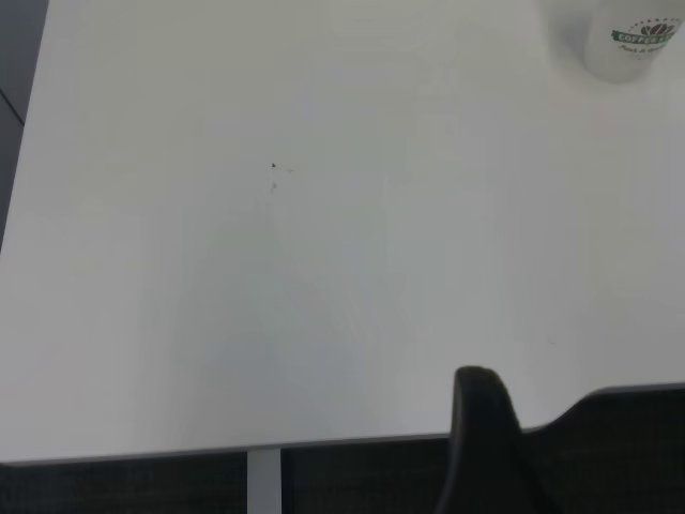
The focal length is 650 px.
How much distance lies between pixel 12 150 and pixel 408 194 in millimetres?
499

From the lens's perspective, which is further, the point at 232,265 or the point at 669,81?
the point at 669,81

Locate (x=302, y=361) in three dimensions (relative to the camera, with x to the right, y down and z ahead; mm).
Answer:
(-35, 72, 485)

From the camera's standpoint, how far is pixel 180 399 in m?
0.472

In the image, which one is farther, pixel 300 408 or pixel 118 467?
pixel 118 467

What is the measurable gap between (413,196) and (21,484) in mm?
1154

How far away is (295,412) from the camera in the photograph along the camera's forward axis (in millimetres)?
467

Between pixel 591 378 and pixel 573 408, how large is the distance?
2.5 cm

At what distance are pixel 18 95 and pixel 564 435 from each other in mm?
1115

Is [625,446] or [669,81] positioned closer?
[669,81]

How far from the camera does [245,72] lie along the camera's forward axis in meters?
0.612

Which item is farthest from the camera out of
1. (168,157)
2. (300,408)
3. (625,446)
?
(625,446)

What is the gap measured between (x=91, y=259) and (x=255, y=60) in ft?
0.788

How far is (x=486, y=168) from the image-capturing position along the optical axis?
56.3 centimetres

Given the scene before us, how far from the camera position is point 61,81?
1.994 ft

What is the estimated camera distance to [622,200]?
0.549 m

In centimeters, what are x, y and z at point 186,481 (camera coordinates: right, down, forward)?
(-32.4, 43.0, 131.2)

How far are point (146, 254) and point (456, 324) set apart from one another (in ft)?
0.825

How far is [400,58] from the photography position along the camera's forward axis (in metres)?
0.620

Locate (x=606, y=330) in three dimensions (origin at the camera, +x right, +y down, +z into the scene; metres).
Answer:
(0.193, 0.049, 0.497)

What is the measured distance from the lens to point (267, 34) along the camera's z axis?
0.633 m

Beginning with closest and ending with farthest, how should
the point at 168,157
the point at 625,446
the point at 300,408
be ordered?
the point at 300,408
the point at 168,157
the point at 625,446

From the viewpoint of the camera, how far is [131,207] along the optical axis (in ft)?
1.793
